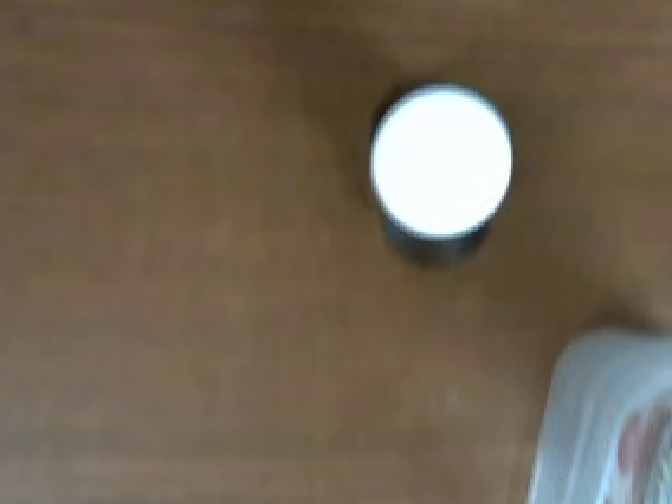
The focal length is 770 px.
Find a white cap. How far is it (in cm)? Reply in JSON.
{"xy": [443, 147], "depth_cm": 16.0}
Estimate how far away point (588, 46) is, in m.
0.265
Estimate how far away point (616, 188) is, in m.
0.273
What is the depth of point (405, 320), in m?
0.280
